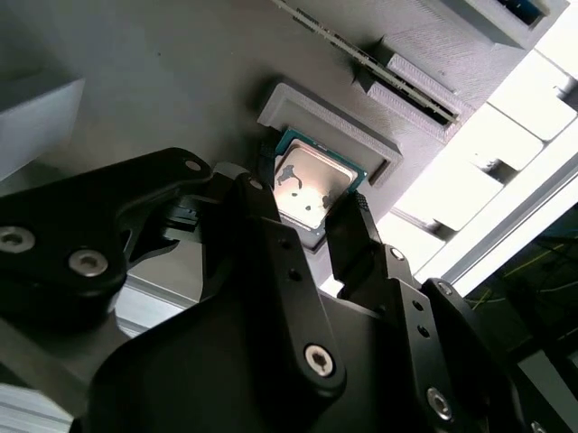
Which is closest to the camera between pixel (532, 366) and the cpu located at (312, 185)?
the cpu located at (312, 185)
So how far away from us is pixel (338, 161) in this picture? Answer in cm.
14.3 cm
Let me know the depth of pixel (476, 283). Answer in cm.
20.1 cm
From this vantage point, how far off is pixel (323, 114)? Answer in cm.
13.7 cm
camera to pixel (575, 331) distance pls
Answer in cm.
136.5 cm
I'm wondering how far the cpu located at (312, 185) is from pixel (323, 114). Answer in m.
0.029 m
